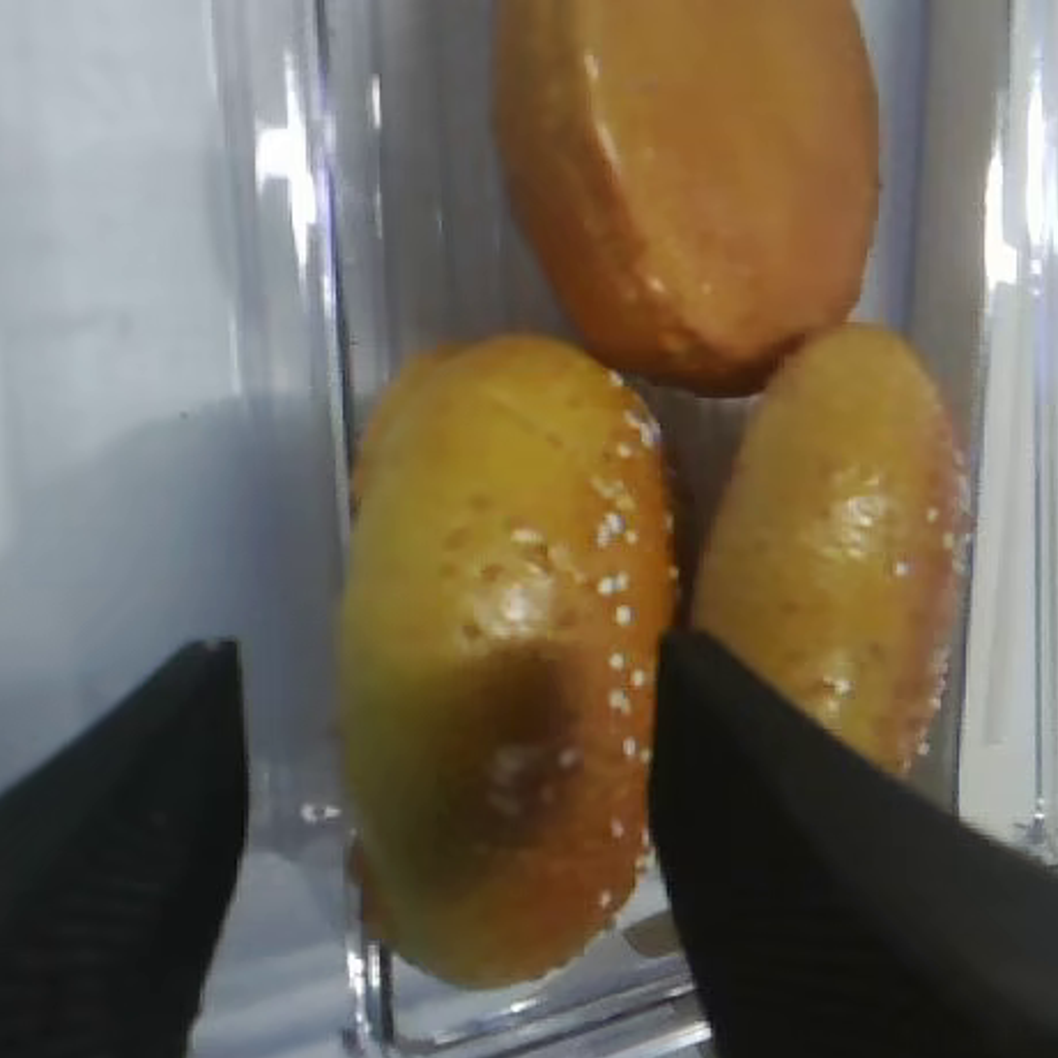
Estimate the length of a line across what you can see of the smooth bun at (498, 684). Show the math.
Real size ~ 8.4 cm
Opposite edges: (464, 985), (539, 339)
Size in pixels = sqrt((539 - 464)**2 + (985 - 339)**2) = 650 px
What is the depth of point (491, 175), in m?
0.198
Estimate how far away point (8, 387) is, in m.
0.169
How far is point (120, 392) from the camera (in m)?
0.176
